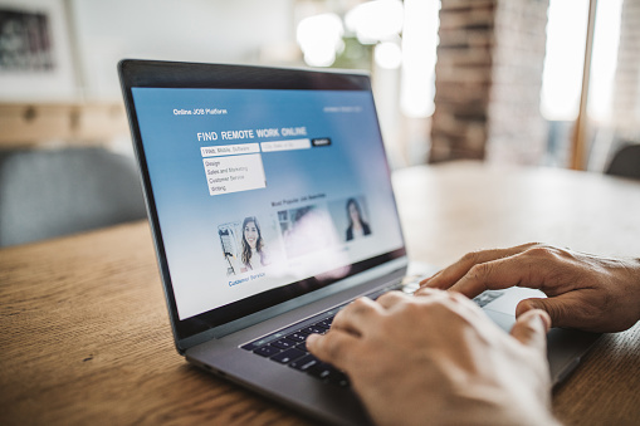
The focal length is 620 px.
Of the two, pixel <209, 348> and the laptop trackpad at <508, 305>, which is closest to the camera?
Pixel <209, 348>.
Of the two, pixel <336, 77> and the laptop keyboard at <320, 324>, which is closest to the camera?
The laptop keyboard at <320, 324>.
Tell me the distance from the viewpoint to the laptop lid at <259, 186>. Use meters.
0.600 meters.
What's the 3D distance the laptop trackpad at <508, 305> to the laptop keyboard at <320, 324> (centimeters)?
18.9 centimeters.
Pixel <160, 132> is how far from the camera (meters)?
0.543 meters.
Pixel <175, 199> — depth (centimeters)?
54.1 centimeters.
